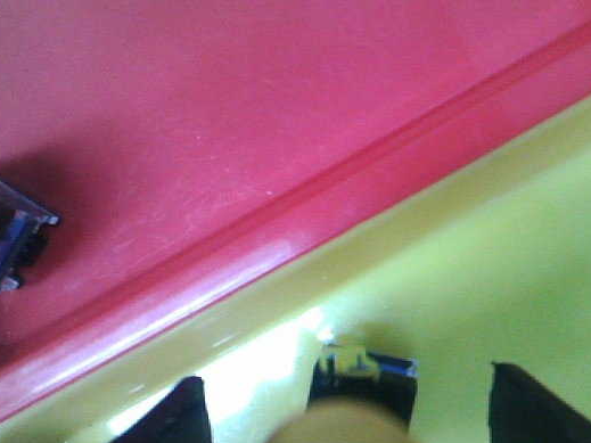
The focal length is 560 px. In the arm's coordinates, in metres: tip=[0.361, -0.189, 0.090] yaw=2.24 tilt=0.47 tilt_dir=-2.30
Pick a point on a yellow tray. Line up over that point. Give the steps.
Yellow tray: at (556, 259)
Going straight down, the gripper lands at: (364, 400)
Offset right in the picture ≈ 0.062 m
Offset up in the picture ≈ 0.039 m
Picture right, in the arm's axes = (cos(yaw), sin(yaw)) = (cos(2.24), sin(2.24)) = (-0.620, 0.784)
Picture up, in the arm's axes = (-sin(yaw), cos(yaw)) = (-0.784, -0.620)
Move = offset right × picture right + offset up × picture up = 0.062 × (-0.620, 0.784) + 0.039 × (-0.784, -0.620) = (-0.069, 0.024) m
Goal = tip + move = (0.361, -0.189) + (-0.069, 0.024) = (0.292, -0.165) m
Distance to move = √((-0.069)² + 0.024²) = 0.073 m
Lined up before moving (within 0.02 m)? 0.073 ≥ 0.02, so no
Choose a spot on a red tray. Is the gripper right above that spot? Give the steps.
Red tray: at (202, 139)
Going straight down, the gripper lands at: (364, 400)
Offset right in the picture ≈ -0.057 m
Offset up in the picture ≈ 0.084 m
Picture right, in the arm's axes = (cos(yaw), sin(yaw)) = (cos(2.24), sin(2.24)) = (-0.620, 0.784)
Picture up, in the arm's axes = (-sin(yaw), cos(yaw)) = (-0.784, -0.620)
Move = offset right × picture right + offset up × picture up = -0.057 × (-0.620, 0.784) + 0.084 × (-0.784, -0.620) = (-0.031, -0.097) m
Goal = tip + move = (0.361, -0.189) + (-0.031, -0.097) = (0.330, -0.286) m
Distance to move = √((-0.031)² + (-0.097)²) = 0.102 m
Lined up (within 0.02 m)? 0.102 ≥ 0.02, so no
